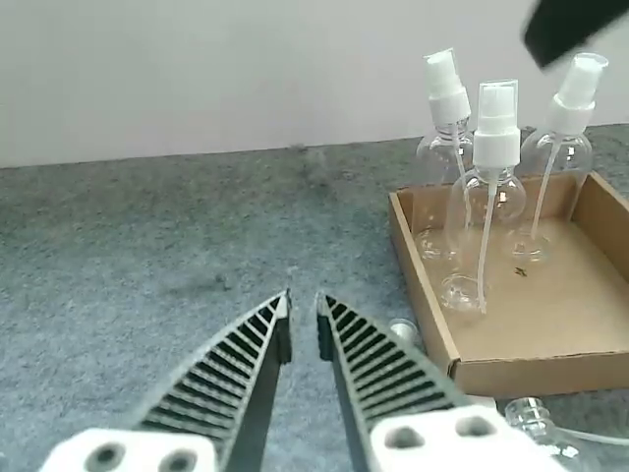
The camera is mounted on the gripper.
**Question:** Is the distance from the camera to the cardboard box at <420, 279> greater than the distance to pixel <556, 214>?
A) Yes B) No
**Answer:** B

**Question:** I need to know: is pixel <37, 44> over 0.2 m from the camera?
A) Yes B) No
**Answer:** A

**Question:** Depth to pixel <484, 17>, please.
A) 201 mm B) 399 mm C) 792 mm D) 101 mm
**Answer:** B

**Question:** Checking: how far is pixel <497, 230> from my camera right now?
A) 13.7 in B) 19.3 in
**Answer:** A

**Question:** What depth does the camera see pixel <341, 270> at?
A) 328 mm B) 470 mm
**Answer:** A

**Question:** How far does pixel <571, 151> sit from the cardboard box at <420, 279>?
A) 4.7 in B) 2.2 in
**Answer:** A

